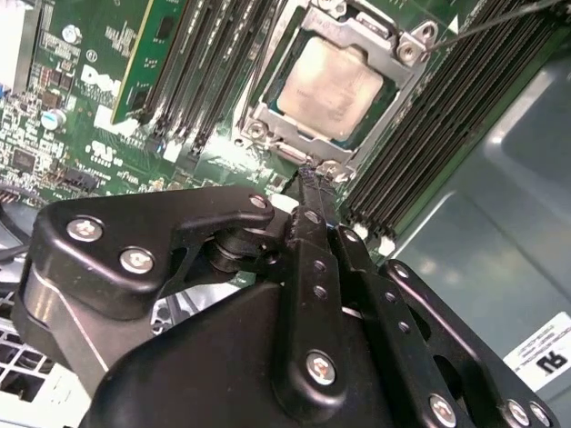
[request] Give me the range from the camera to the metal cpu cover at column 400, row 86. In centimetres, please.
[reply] Roughly 18.1 cm
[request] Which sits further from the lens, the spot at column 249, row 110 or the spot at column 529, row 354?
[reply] The spot at column 249, row 110
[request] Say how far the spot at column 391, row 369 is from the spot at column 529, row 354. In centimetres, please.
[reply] Roughly 9.4 cm
